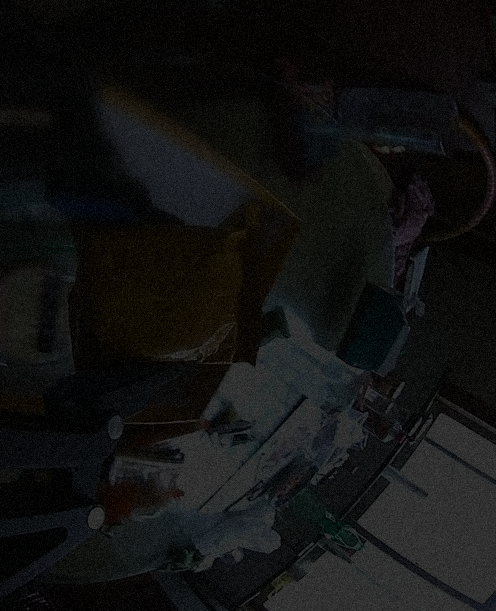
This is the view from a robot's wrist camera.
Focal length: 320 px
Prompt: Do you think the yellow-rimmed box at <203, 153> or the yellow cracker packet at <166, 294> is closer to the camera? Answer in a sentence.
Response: Between the yellow-rimmed box at <203, 153> and the yellow cracker packet at <166, 294>, the one closer to the camera is the yellow cracker packet.

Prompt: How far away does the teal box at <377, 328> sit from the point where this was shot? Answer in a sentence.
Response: In camera coordinates, the teal box at <377, 328> has a depth of 475 millimeters.

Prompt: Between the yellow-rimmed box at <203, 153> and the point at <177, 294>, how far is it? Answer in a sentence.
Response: Going straight from the point at <177, 294> to the yellow-rimmed box at <203, 153> covers 146 millimeters.

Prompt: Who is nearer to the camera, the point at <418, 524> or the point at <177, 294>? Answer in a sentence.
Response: Looking at the point at <418, 524> and the point at <177, 294>, the camera sits closer to the point at <177, 294>.

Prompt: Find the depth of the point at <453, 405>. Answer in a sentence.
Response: Looking through the camera, the point at <453, 405> is about 1338 millimeters away.

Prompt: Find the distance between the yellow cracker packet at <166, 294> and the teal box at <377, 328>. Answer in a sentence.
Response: The distance from the yellow cracker packet at <166, 294> to the teal box at <377, 328> is 445 millimeters.

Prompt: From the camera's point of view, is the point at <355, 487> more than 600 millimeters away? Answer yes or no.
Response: Yes.

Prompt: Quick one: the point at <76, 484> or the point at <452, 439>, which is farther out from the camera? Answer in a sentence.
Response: Between the point at <452, 439> and the point at <76, 484>, the object deeper in the scene is the point at <452, 439>.

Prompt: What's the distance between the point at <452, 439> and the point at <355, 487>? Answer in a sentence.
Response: Between the point at <452, 439> and the point at <355, 487>, the distance is 589 millimeters.

